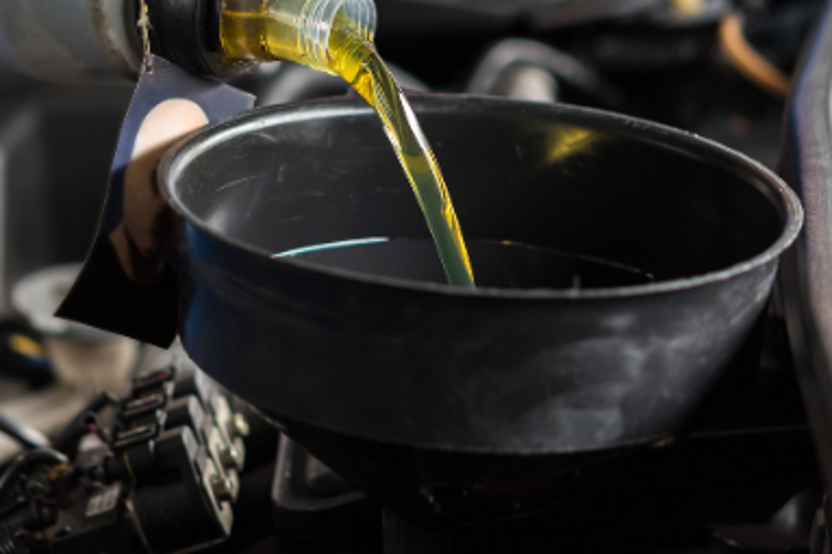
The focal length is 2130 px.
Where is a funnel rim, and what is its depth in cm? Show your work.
Location: (494, 103)
Edges: (159, 168), (802, 220)
Span in the image = √((802 − 159)² + (220 − 168)²) = 645 px
Physical span ≈ 19.9 cm
Distance = focal length × physical span / span in the image = 2130 × 19.9 / 645 = 65.7 cm
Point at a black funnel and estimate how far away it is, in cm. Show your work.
Location: (496, 353)
Edges: (183, 287), (765, 292)
Span in the image = √((765 − 183)² + (292 − 287)²) = 582 px
Physical span ≈ 16.7 cm
Distance = focal length × physical span / span in the image = 2130 × 16.7 / 582 = 61.1 cm
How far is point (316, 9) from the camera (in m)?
0.695
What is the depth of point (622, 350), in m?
0.578
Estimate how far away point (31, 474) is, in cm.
79.2
